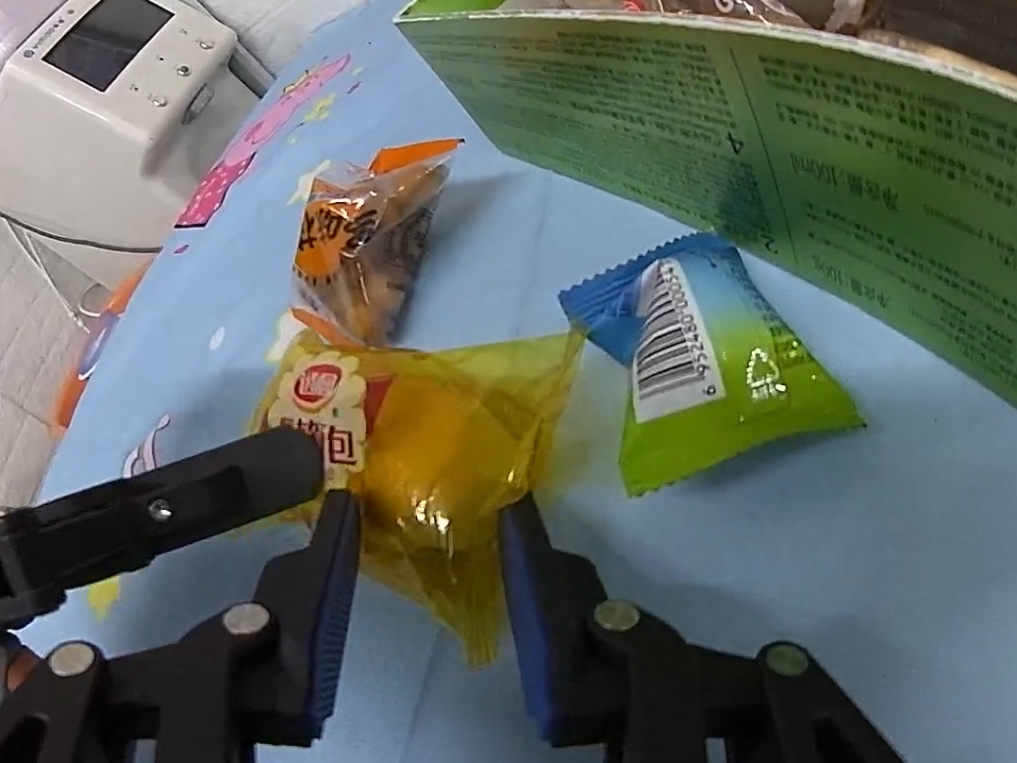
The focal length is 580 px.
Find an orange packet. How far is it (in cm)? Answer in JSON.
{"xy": [364, 249], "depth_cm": 18.3}
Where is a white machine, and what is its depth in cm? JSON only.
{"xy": [71, 80], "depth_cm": 50.3}
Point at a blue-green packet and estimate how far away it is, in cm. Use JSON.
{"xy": [704, 362], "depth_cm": 9.8}
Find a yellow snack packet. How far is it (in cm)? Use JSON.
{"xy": [439, 429], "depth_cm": 11.3}
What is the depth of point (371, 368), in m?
0.131
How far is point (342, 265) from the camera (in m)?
0.184
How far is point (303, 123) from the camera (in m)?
0.421
